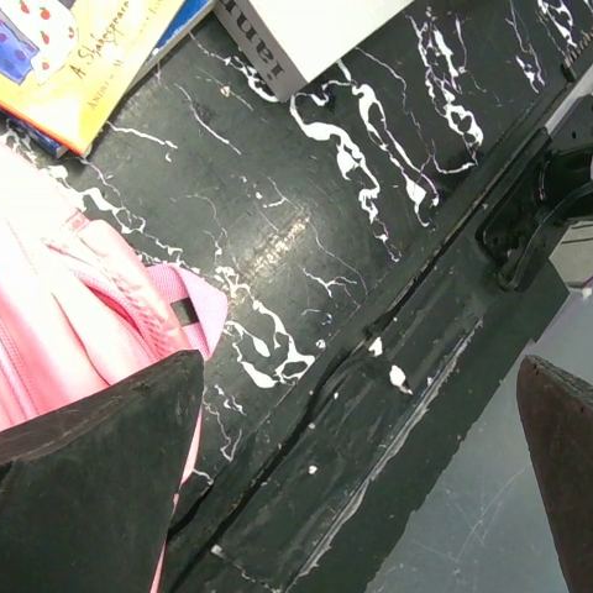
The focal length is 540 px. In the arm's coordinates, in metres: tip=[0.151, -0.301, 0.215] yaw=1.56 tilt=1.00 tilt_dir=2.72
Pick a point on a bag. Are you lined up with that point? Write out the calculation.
Bag: pixel (14, 311)
Spot straight below the gripper: (186, 333)
Gap right in the image ≈ -0.084 m
Gap up in the image ≈ 0.013 m
Image right, in the arm's axes = (cos(yaw), sin(yaw)) = (cos(1.56), sin(1.56)) = (0.011, 1.000)
Image up, in the arm's axes = (-sin(yaw), cos(yaw)) = (-1.000, 0.011)
Move = gap right · image right + gap up · image up = -0.084 · (0.011, 1.000) + 0.013 · (-1.000, 0.011) = (-0.014, -0.084) m
Goal = tip + move = (0.151, -0.301) + (-0.014, -0.084) = (0.137, -0.385) m
Distance to move = √((-0.014)² + (-0.084)²) = 0.085 m
Lined up (within 0.02 m)? 0.085 ≥ 0.02, so no
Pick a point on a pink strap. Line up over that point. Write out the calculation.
Pink strap: pixel (180, 284)
Spot straight below the gripper: (186, 333)
Gap right in the image ≈ -0.004 m
Gap up in the image ≈ 0.028 m
Image right, in the arm's axes = (cos(yaw), sin(yaw)) = (cos(1.56), sin(1.56)) = (0.011, 1.000)
Image up, in the arm's axes = (-sin(yaw), cos(yaw)) = (-1.000, 0.011)
Move = gap right · image right + gap up · image up = -0.004 · (0.011, 1.000) + 0.028 · (-1.000, 0.011) = (-0.028, -0.004) m
Goal = tip + move = (0.151, -0.301) + (-0.028, -0.004) = (0.123, -0.305) m
Distance to move = √((-0.028)² + (-0.004)²) = 0.028 m
Lined up before the move (within 0.02 m)? 0.028 ≥ 0.02, so no
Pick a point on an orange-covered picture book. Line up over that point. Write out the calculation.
Orange-covered picture book: pixel (50, 56)
Spot straight below the gripper: (186, 333)
Gap right in the image ≈ -0.072 m
Gap up in the image ≈ 0.134 m
Image right, in the arm's axes = (cos(yaw), sin(yaw)) = (cos(1.56), sin(1.56)) = (0.011, 1.000)
Image up, in the arm's axes = (-sin(yaw), cos(yaw)) = (-1.000, 0.011)
Move = gap right · image right + gap up · image up = -0.072 · (0.011, 1.000) + 0.134 · (-1.000, 0.011) = (-0.135, -0.071) m
Goal = tip + move = (0.151, -0.301) + (-0.135, -0.071) = (0.016, -0.372) m
Distance to move = √((-0.135)² + (-0.071)²) = 0.153 m
Lined up before the move (within 0.02 m)? 0.153 ≥ 0.02, so no
